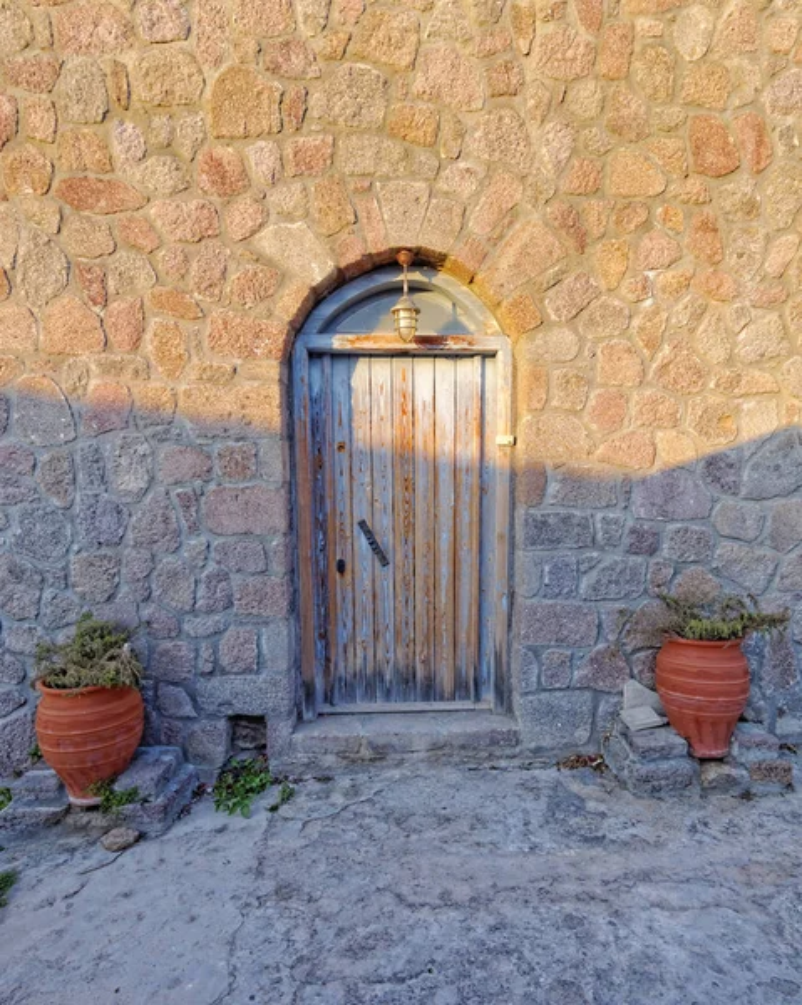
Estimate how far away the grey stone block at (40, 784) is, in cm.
236.1
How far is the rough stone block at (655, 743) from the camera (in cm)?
247.3
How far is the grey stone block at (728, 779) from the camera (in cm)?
244.3
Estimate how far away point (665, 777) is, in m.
2.432
